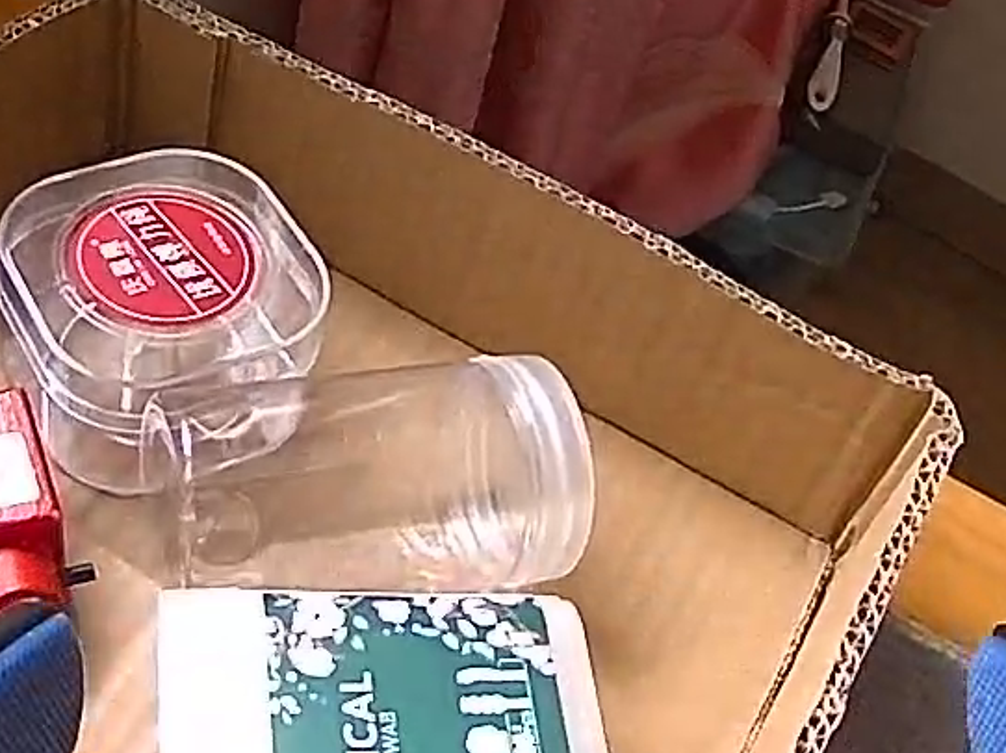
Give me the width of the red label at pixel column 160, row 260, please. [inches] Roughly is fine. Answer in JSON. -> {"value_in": 2}
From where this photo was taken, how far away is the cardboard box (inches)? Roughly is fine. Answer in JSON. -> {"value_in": 14}
